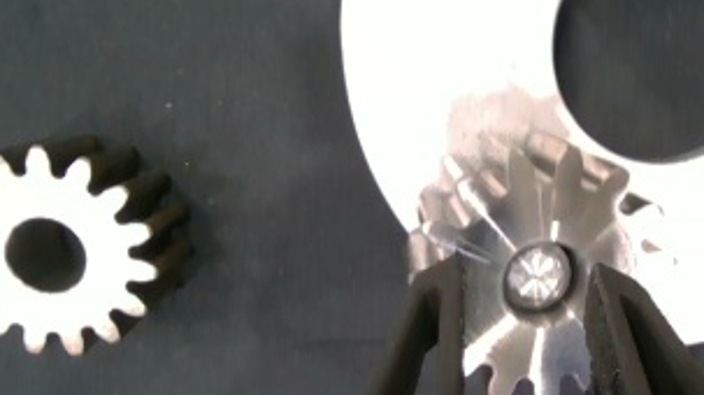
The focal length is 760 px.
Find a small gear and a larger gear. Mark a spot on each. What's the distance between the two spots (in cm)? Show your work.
Small gear: at (70, 252), depth ≈ 15.7 cm
Larger gear: at (523, 214), depth ≈ 13.0 cm
Difference in the image plane ≈ 9.2 cm
Depth difference = 15.7 - 13.0 = 2.7 cm
Total distance = √(difference in the image plane² + depth difference²) = √(9.2² + 2.7²) = 9.6 cm
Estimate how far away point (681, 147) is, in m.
0.175
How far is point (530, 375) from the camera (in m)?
0.139
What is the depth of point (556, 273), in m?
0.133
